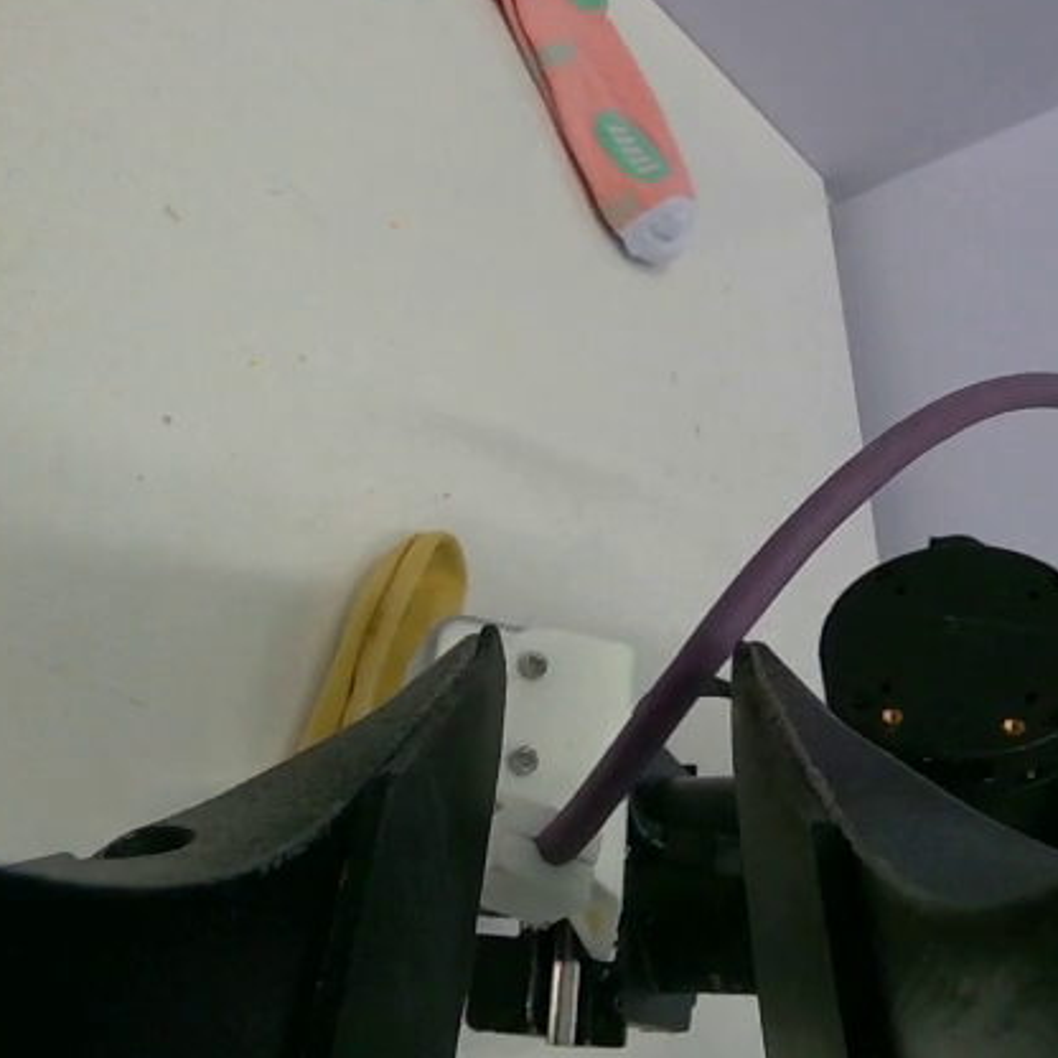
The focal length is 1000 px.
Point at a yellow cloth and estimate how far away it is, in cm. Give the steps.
Pixel: (413, 591)
Endpoints: (303, 730), (457, 540)
Size in the image = √((457 − 303)² + (730 − 540)²) = 245 px
Actual size ≈ 9.6 cm
Depth = focal length × actual size / size in the image = 1000 × 9.6 / 245 = 39.2 cm
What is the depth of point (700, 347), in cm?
63.6
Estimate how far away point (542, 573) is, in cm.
46.1
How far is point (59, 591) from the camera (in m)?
0.282
